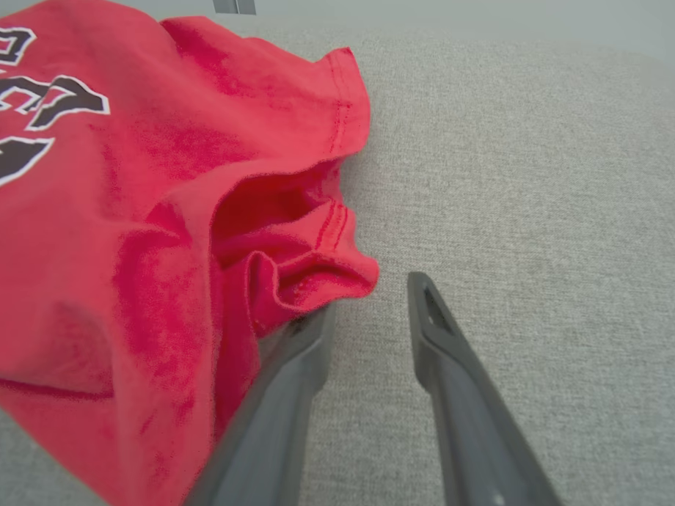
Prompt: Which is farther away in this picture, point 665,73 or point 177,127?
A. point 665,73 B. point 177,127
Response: A

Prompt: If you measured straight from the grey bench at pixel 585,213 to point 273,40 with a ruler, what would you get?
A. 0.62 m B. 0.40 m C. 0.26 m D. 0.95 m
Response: C

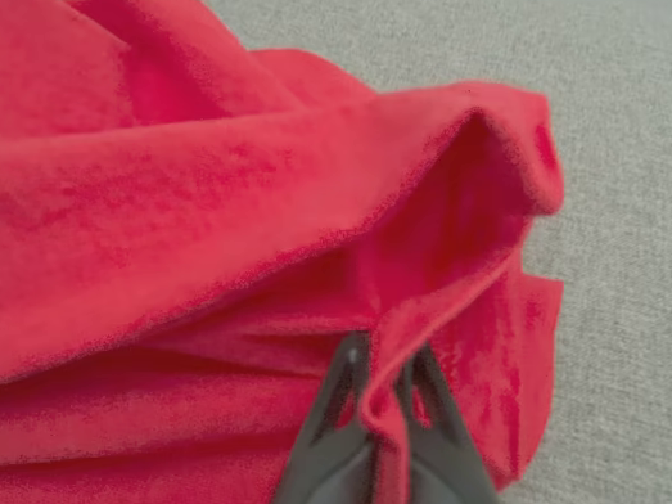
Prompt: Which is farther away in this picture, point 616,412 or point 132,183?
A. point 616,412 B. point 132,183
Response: A

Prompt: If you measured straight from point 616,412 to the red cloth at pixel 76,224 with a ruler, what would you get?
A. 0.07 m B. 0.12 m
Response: B

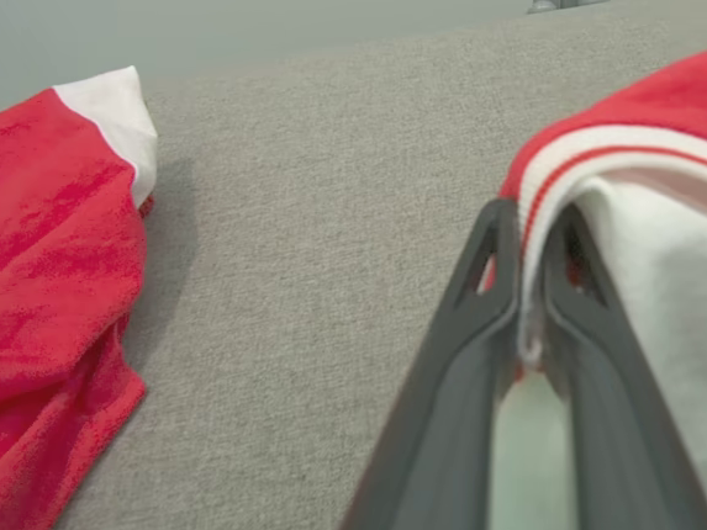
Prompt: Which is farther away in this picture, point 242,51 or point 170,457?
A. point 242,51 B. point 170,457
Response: A

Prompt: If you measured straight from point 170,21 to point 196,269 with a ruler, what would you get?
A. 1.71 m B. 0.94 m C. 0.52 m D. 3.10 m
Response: C

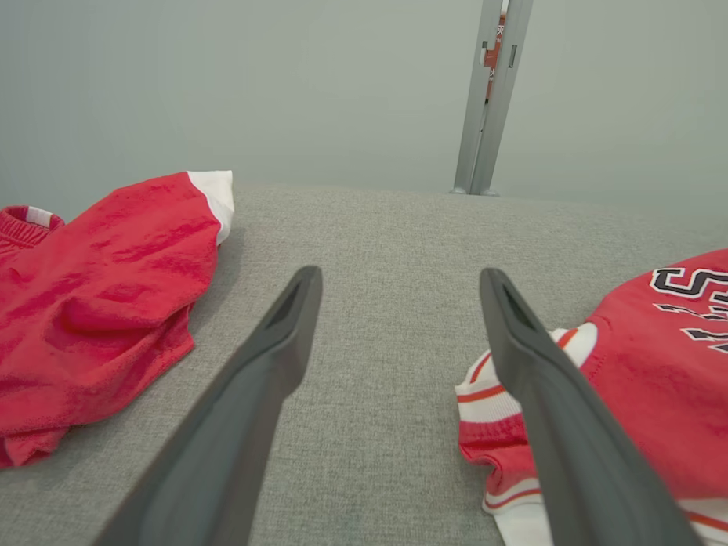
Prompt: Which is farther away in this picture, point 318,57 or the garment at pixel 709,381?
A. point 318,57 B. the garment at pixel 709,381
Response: A

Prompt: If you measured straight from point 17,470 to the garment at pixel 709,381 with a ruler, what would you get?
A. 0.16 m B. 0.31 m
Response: B

